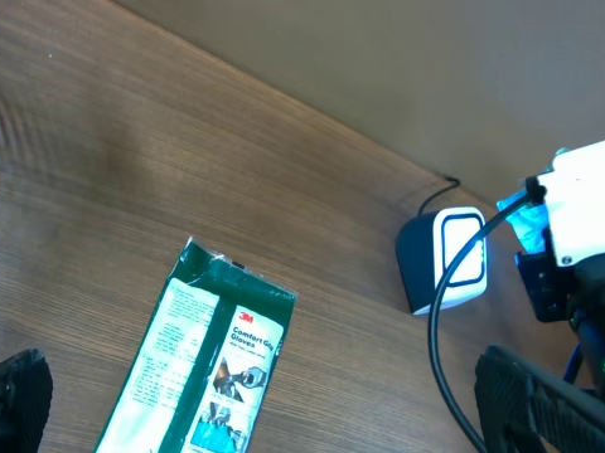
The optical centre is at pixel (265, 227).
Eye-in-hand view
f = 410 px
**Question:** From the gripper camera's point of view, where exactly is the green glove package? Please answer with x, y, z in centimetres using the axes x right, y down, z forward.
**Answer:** (-5.5, 13.7, 39.0)

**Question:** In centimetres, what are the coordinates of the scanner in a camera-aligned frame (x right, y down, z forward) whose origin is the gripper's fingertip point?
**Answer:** (18.6, 0.4, 40.2)

